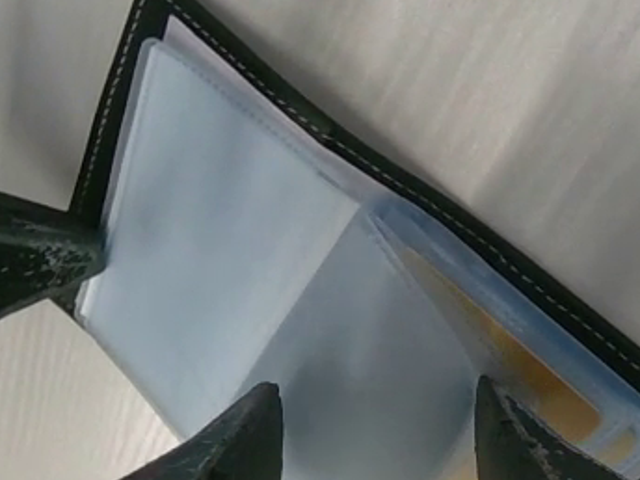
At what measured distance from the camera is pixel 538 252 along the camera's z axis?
14.2cm

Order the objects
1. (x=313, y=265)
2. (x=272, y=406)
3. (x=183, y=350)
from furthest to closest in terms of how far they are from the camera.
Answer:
(x=183, y=350) → (x=313, y=265) → (x=272, y=406)

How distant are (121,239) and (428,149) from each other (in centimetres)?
9.0

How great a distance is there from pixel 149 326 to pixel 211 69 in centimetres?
7.1

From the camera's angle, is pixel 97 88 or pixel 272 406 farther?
pixel 97 88

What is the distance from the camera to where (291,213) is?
0.160m

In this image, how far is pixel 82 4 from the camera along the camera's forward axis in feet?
0.612

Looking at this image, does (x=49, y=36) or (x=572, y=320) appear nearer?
(x=572, y=320)

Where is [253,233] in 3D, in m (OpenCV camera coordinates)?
(-0.014, -0.001, 0.167)

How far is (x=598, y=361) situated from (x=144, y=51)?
12.2cm

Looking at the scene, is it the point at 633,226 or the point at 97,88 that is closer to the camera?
the point at 633,226

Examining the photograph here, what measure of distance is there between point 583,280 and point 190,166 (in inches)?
3.62

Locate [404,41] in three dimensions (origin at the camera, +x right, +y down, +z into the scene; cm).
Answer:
(1.7, -3.9, 14.5)

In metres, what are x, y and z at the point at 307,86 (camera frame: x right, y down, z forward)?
(-0.002, -0.032, 0.160)

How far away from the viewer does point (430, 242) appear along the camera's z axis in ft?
0.482

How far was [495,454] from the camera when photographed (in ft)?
0.379

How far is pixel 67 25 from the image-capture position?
7.51 inches

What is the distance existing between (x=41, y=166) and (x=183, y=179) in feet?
0.186

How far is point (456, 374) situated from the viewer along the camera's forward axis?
5.75 inches

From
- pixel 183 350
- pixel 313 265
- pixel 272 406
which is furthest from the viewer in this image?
pixel 183 350

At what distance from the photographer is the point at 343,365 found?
15.9 cm

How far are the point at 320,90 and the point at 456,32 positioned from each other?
0.033 metres

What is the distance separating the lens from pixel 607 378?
136mm
